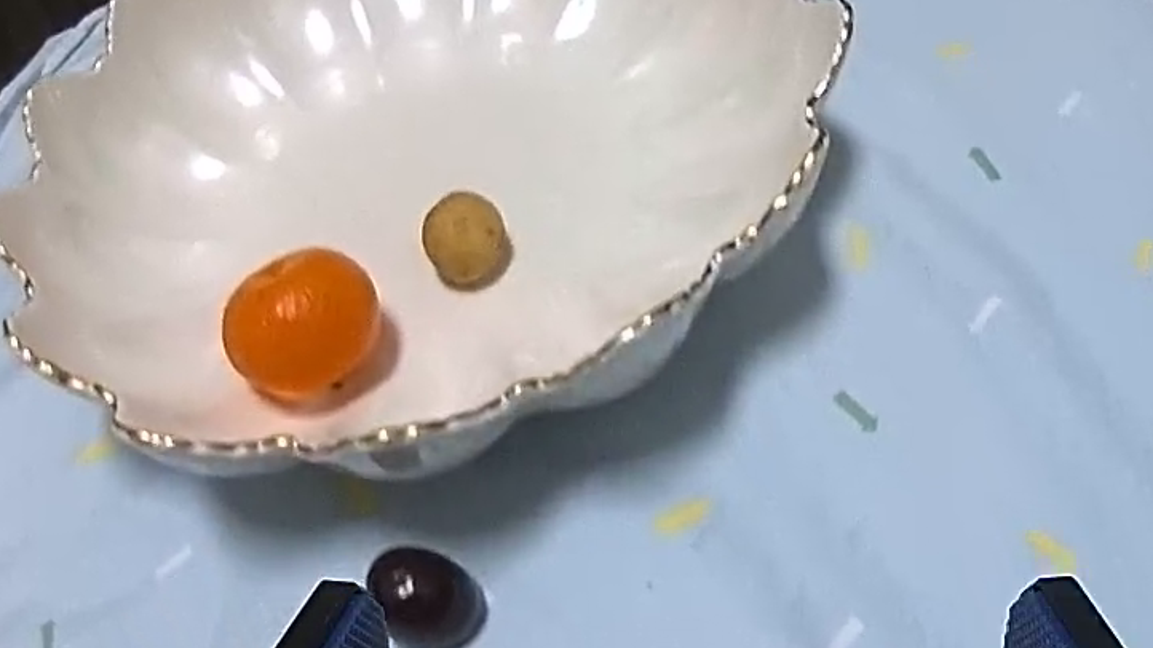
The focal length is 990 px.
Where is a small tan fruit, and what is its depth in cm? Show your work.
Pixel: (467, 238)
Edges: (444, 196), (489, 286)
Apparent size = sqrt((489 - 444)^2 + (286 - 196)^2) = 101 px
True size ≈ 3.1 cm
Distance = focal length * true size / apparent size = 990 * 3.1 / 101 = 30.4 cm
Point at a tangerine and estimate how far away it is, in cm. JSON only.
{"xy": [302, 326], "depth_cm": 25.7}
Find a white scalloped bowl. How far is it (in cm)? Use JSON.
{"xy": [618, 11], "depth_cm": 36.0}
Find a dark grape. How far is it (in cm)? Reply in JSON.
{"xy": [427, 597], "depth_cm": 23.0}
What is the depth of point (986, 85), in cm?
35.6
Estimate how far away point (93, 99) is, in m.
0.312
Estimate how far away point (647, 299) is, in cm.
28.4
